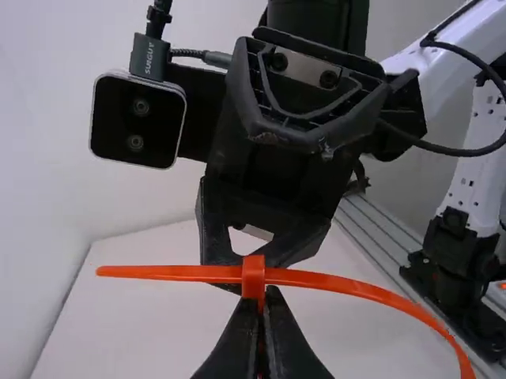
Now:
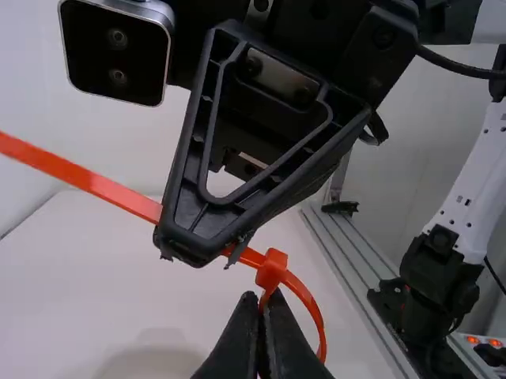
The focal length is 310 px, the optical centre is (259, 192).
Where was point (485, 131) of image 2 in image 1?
[475, 114]
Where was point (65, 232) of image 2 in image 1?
[114, 281]
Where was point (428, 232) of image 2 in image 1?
[441, 214]
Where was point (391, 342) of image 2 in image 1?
[430, 312]
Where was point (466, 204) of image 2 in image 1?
[470, 185]
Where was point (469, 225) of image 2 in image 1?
[476, 204]
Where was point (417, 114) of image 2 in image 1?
hidden
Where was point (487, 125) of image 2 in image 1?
[476, 109]
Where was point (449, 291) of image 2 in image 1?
[472, 264]
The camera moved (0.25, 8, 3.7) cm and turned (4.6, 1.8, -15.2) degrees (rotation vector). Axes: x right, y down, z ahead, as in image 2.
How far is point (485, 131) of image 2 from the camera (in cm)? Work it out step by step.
In image 1: (475, 114)
Lens distortion: small
Corrected for the turn = (475, 114) rotated by (-4.6, -1.8, 15.2) degrees = (468, 197)
Parallax in y = 197 − 131 = 66 px
Pixels from centre = 197 − 192 = 5 px
Depth = (focal length × move down − pixels from centre × move ahead) / parallax = (310 × 8 − 5 × 3.7) / 66 = (2480 − 18.5) / 66 = 2461.5 / 66 = 37.3 cm
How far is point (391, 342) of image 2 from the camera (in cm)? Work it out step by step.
In image 1: (430, 312)
Lens distortion: small
Corrected for the turn = (430, 312) rotated by (-4.6, -1.8, 15.2) degrees = (383, 380)
Parallax in y = 380 − 342 = 38 px
Pixels from centre = 380 − 192 = 188 px
Depth = (focal length × move down − pixels from centre × move ahead) / parallax = (310 × 8 − 188 × 3.7) / 38 = (2480 − 695.6) / 38 = 1784.4 / 38 = 47.0 cm
